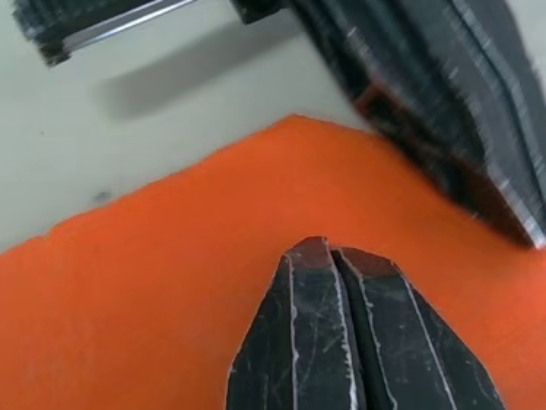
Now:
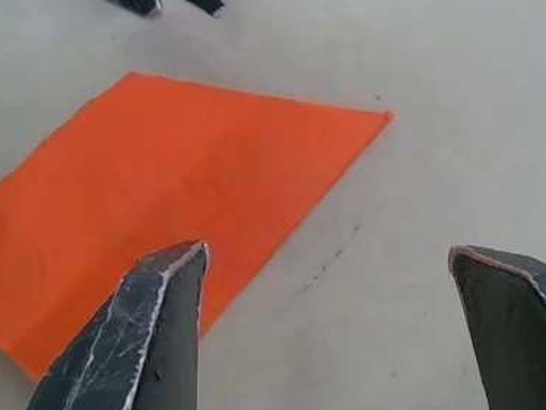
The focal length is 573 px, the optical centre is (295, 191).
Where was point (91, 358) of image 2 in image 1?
on the gripper
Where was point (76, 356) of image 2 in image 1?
on the gripper
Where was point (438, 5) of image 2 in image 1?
out of view
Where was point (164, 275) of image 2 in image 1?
on the gripper
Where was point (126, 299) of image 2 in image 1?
on the gripper
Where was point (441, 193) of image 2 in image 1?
out of view
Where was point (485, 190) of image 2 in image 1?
out of view
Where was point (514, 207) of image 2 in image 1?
out of view
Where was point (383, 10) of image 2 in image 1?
out of view
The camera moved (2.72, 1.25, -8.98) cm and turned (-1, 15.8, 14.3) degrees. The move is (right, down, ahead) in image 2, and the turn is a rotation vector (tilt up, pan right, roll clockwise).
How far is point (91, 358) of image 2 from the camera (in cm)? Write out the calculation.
Same point in image 1: it moves with the camera, so can't triangulate
Estimated depth ≈ 6.3 cm
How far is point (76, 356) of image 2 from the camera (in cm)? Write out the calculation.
Same point in image 1: it moves with the camera, so can't triangulate
Estimated depth ≈ 6.5 cm
